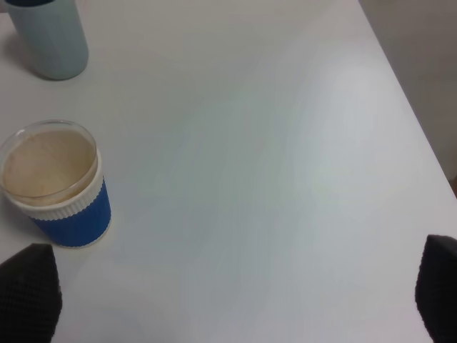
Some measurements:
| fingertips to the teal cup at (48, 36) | 16.4 inches. |
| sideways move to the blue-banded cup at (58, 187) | Left: 4.7 inches. |
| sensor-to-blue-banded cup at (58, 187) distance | 12.5 inches. |
